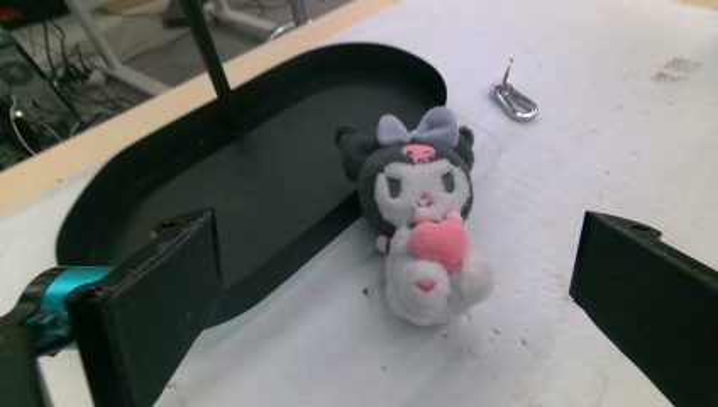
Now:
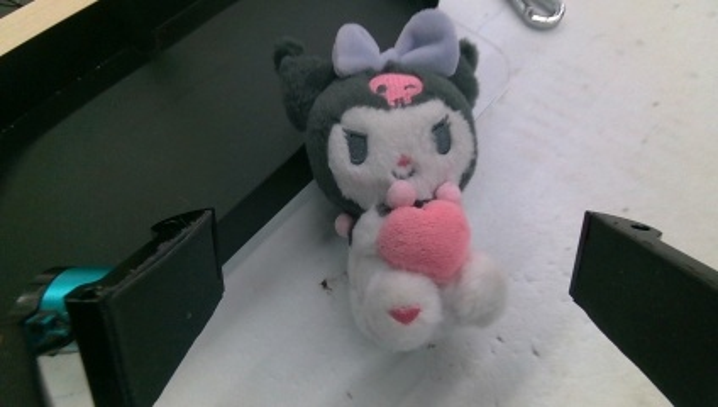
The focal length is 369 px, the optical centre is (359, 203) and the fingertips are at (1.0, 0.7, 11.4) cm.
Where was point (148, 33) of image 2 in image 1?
[239, 119]
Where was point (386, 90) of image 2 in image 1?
[412, 153]
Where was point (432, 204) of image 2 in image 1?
[443, 222]
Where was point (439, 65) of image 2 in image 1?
[445, 140]
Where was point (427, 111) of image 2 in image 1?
[438, 165]
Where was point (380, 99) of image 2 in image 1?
[408, 158]
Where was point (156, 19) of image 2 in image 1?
[246, 110]
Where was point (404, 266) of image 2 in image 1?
[425, 257]
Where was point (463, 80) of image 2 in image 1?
[463, 151]
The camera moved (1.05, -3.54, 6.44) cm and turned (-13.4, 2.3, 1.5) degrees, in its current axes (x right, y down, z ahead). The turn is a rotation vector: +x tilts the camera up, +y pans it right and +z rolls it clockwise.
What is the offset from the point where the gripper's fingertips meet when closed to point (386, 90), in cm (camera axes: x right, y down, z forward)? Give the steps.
Same point in image 1: (412, 153)
Lens distortion: small
With the camera's turn undone = (412, 153) rotated by (13.4, -2.3, -1.5) degrees = (397, 60)
Shift in y = 60 - 90 = -30 px
Pixels from centre = 60 - 203 = -143 px
Depth = (focal length * move down - pixels from centre * move ahead) / shift = (369 * (-3.54) - (-143) * 6.44) / (-30) = (-1306.26 - (-920.92)) / (-30) = -385.34 / (-30) = 12.8 cm
Right of the camera = (x - centre x) * depth / focal length = (386 - 359) * 12.8 / 369 = 0.9 cm
Down from the camera = (y - centre y) * depth / focal length = (90 - 203) * 12.8 / 369 = -3.9 cm
From the fingertips = (right, down, depth) - fingertips = (0.9, -3.9, 12.8) - (1.0, 0.7, 11.4) = (-0.1, -4.6, 1.4) cm
Between the fingers? no
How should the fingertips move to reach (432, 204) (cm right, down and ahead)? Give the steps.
Same point in image 1: (443, 222)
Lens distortion: small
With the camera's turn undone = (443, 222) rotated by (13.4, -2.3, -1.5) degrees = (428, 133)
Shift in y = 133 - 204 = -71 px
Pixels from centre = 133 - 203 = -70 px
Depth = (focal length * move down - pixels from centre * move ahead) / shift = (369 * (-3.54) - (-70) * 6.44) / (-71) = (-1306.26 - (-450.8)) / (-71) = -855.46 / (-71) = 12.0 cm
Right of the camera = (x - centre x) * depth / focal length = (432 - 359) * 12.0 / 369 = 2.4 cm
Down from the camera = (y - centre y) * depth / focal length = (204 - 203) * 12.0 / 369 = 0.0 cm
From the fingertips = (right, down, depth) - fingertips = (2.4, 0.0, 12.0) - (1.0, 0.7, 11.4) = (1.4, -0.7, 0.6) cm
Between the fingers? maybe
